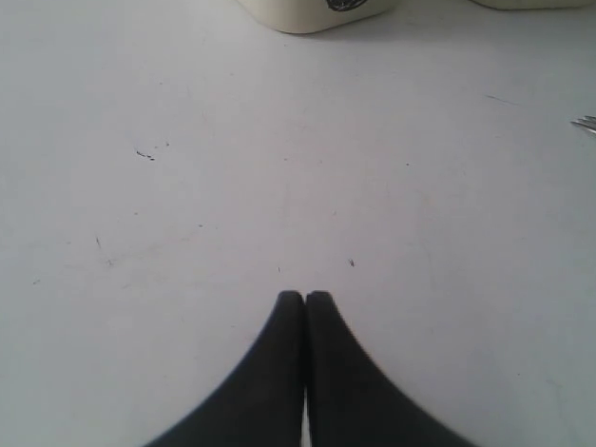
<question>Guess how far the spot at pixel 55,235 is from the lens. Reply in plain English.</question>
<answer>From where the picture was taken, the spot at pixel 55,235 is about 23.0 cm away.</answer>
<question>Guess how far the spot at pixel 29,398 is from the lens. Reply in plain English.</question>
<answer>From where the picture was taken, the spot at pixel 29,398 is about 18.2 cm away.</answer>
<question>Guess how far the white bench at 186,184 is from the lens. Reply in plain English.</question>
<answer>From where the picture was taken, the white bench at 186,184 is about 25.7 cm away.</answer>
<question>Guess how far the spot at pixel 165,272 is from the lens. Reply in plain English.</question>
<answer>From where the picture was taken, the spot at pixel 165,272 is about 22.2 cm away.</answer>
